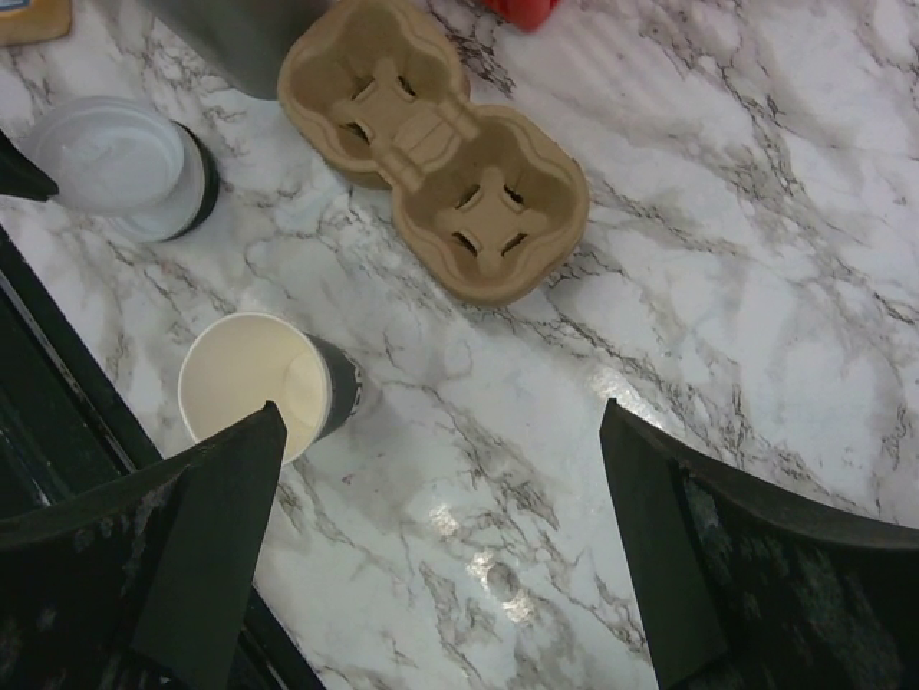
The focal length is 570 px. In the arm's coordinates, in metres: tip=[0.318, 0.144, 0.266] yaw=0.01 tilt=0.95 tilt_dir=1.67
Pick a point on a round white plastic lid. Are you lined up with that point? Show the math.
Round white plastic lid: at (112, 154)
Spot straight below the gripper: (500, 401)
Offset right in the picture ≈ -0.261 m
Offset up in the picture ≈ 0.173 m
Picture right, in the arm's axes = (cos(yaw), sin(yaw)) = (cos(0.01), sin(0.01)) = (1.000, 0.010)
Picture up, in the arm's axes = (-sin(yaw), cos(yaw)) = (-0.010, 1.000)
Move = offset right * picture right + offset up * picture up = -0.261 * (1.000, 0.010) + 0.173 * (-0.010, 1.000) = (-0.263, 0.170) m
Goal = tip + move = (0.318, 0.144) + (-0.263, 0.170) = (0.055, 0.314) m
Distance to move = sqrt((-0.263)^2 + 0.170^2) = 0.313 m
Lined up (within 0.02 m)? 0.313 >= 0.02, so no
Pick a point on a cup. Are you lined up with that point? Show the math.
Cup: at (250, 358)
Spot straight below the gripper: (500, 401)
Offset right in the picture ≈ -0.161 m
Offset up in the picture ≈ 0.031 m
Picture right, in the arm's axes = (cos(yaw), sin(yaw)) = (cos(0.01), sin(0.01)) = (1.000, 0.010)
Picture up, in the arm's axes = (-sin(yaw), cos(yaw)) = (-0.010, 1.000)
Move = offset right * picture right + offset up * picture up = -0.161 * (1.000, 0.010) + 0.031 * (-0.010, 1.000) = (-0.161, 0.029) m
Goal = tip + move = (0.318, 0.144) + (-0.161, 0.029) = (0.157, 0.173) m
Distance to move = sqrt((-0.161)^2 + 0.029^2) = 0.164 m
Lined up (within 0.02 m)? 0.164 >= 0.02, so no
